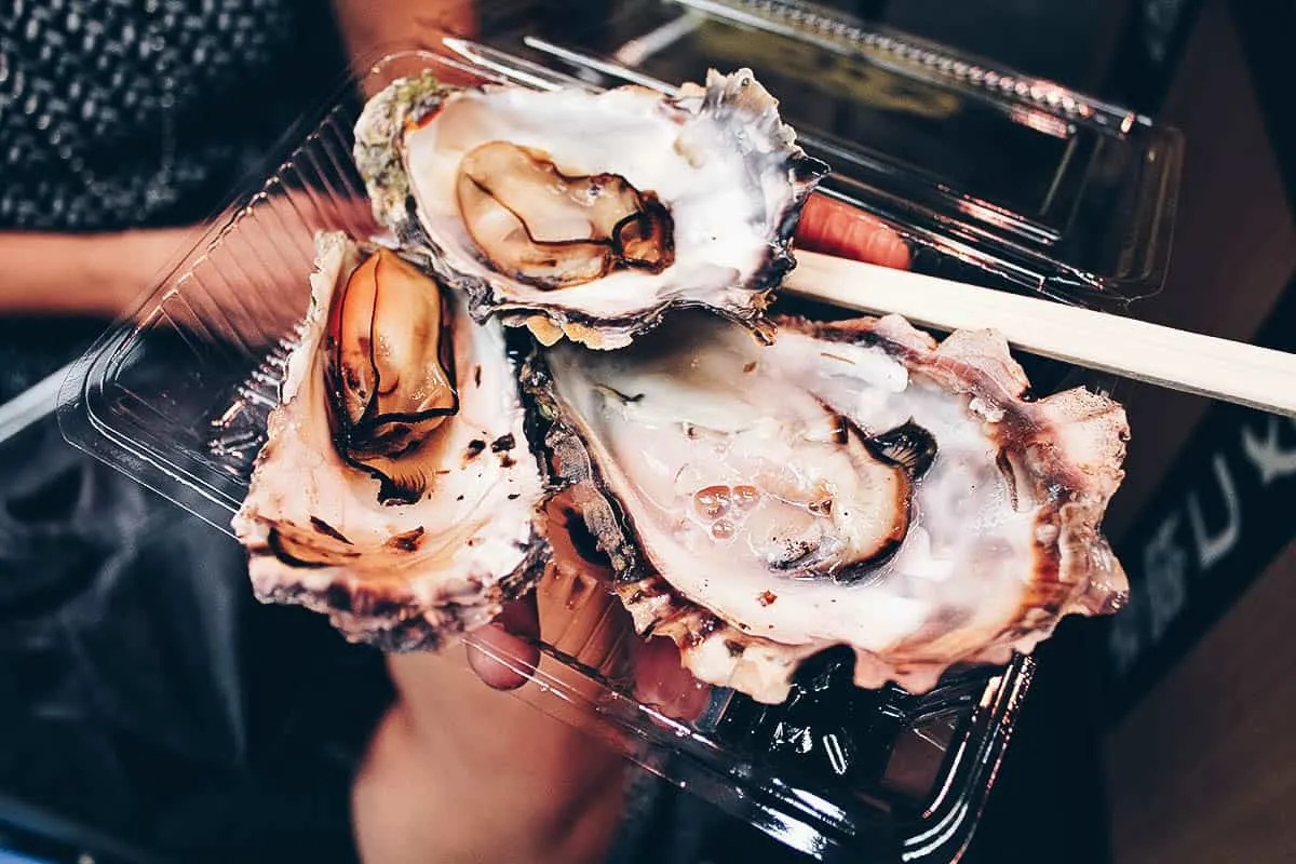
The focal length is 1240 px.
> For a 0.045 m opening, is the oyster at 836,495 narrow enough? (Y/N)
N
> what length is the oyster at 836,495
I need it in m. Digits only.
0.125
